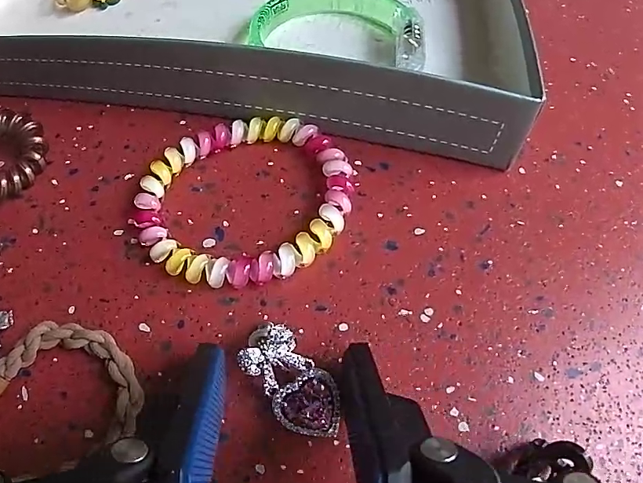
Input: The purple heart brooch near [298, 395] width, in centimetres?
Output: Roughly 1.6 cm.
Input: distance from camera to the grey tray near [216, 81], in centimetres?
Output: I'd say 16.0 cm.
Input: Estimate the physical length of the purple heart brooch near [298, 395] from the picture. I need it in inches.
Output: My estimate is 1.4 in.
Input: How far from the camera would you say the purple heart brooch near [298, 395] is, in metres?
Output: About 0.122 m from the camera.
